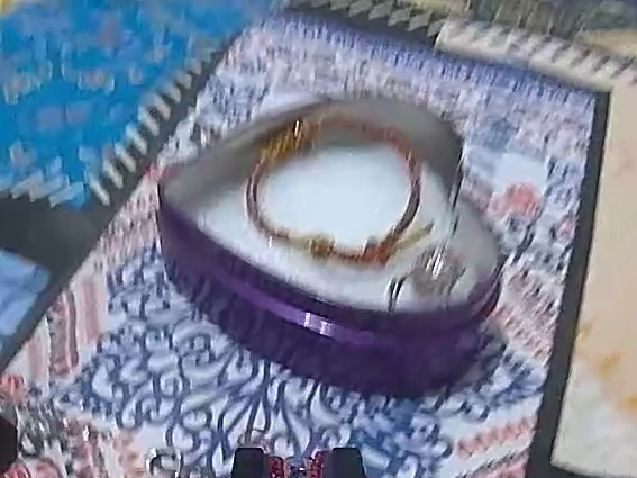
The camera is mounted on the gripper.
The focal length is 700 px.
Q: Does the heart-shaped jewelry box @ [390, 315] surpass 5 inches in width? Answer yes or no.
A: no
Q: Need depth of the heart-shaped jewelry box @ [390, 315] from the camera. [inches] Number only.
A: 6.7
